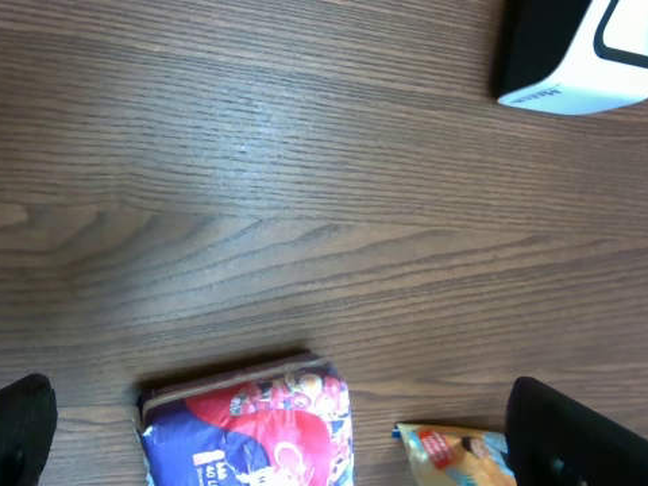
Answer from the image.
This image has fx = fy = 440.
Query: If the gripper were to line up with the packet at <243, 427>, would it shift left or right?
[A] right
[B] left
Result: B
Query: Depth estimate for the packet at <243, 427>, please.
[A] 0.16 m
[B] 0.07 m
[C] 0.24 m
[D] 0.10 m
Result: C
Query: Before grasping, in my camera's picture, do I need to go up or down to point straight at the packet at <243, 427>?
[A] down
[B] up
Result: A
